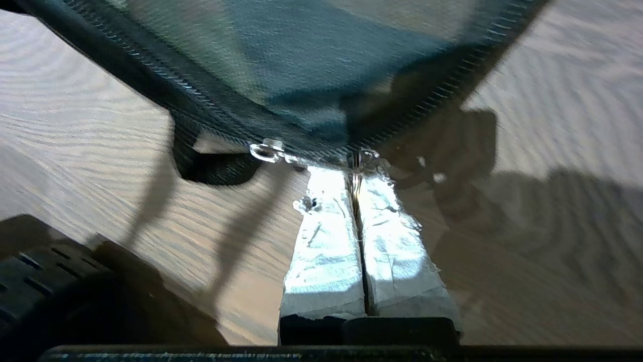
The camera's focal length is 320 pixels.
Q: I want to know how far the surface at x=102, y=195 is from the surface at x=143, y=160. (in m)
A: 0.066 m
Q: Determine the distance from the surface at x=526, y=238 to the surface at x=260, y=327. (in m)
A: 0.254 m
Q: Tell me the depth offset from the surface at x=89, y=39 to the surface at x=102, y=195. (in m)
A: 0.216 m
